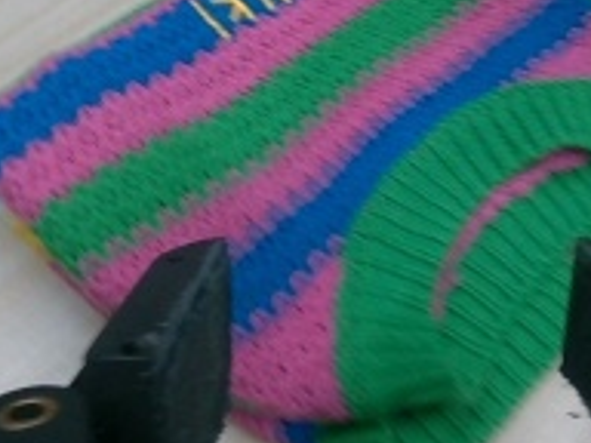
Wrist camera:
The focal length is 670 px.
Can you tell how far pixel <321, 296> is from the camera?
0.144 meters
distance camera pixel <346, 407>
0.135 meters
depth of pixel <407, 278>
0.148 meters
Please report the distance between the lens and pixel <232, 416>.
0.146 meters
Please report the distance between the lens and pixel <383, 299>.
0.146 meters
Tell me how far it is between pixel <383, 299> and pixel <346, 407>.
0.025 meters
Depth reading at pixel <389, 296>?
0.146 meters
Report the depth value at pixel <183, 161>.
0.153 meters
